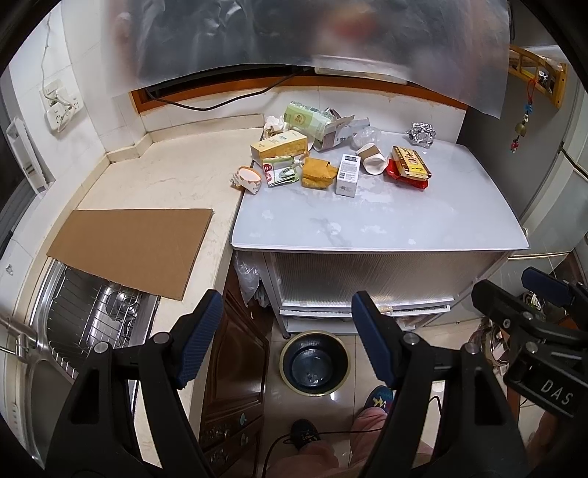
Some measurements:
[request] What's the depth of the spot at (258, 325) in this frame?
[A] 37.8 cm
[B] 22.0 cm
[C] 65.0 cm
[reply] C
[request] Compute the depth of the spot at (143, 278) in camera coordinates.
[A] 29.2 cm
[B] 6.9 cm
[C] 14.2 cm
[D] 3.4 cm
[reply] A
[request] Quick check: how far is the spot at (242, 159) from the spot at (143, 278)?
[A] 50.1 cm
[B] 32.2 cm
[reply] B
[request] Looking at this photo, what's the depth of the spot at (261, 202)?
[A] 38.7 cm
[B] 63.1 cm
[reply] A
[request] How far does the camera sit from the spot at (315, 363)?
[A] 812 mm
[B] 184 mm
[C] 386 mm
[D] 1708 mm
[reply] A
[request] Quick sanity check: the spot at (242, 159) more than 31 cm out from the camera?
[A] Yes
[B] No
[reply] A
